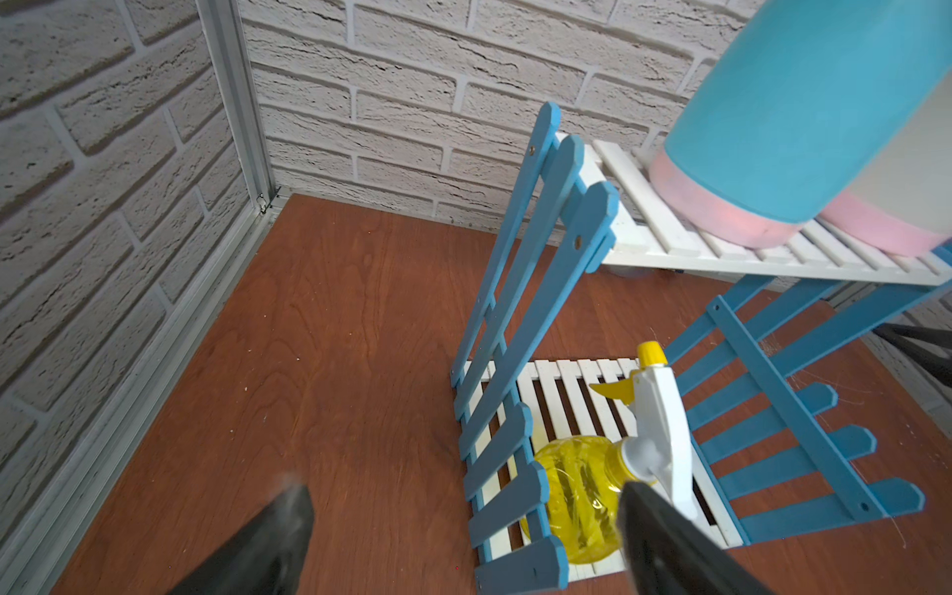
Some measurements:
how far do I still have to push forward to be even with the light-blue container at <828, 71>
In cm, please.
9 centimeters
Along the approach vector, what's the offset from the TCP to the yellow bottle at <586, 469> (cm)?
11 centimeters
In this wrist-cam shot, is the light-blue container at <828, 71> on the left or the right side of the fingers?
right
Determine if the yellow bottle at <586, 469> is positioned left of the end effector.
no
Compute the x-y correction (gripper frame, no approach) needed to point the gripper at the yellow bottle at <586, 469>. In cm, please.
right by 9 centimeters / down by 13 centimeters
